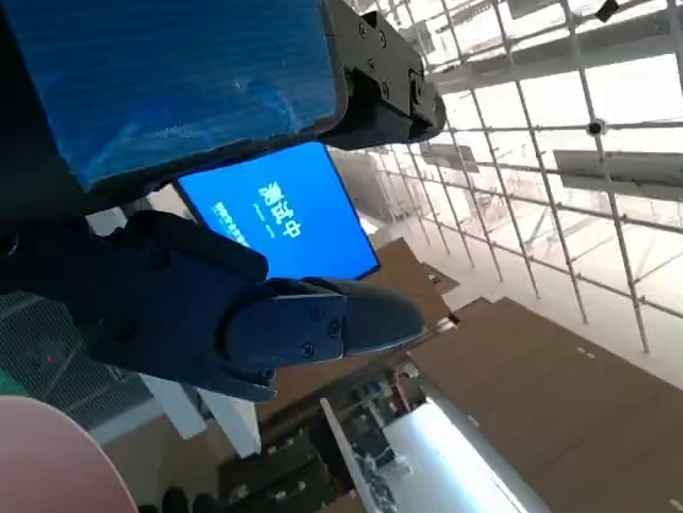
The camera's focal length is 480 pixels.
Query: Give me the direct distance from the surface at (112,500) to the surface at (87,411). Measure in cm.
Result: 96.5cm
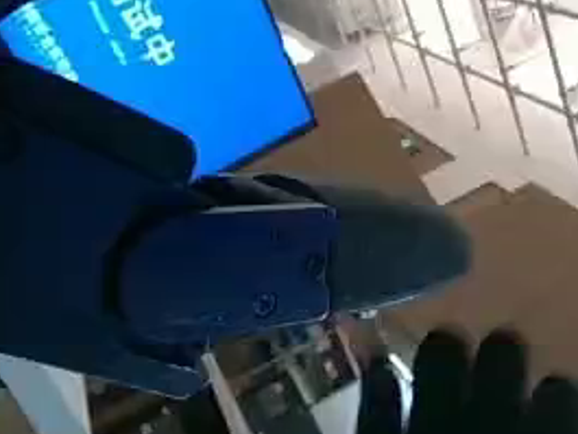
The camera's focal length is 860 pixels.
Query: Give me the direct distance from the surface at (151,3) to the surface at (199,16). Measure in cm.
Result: 6.6cm
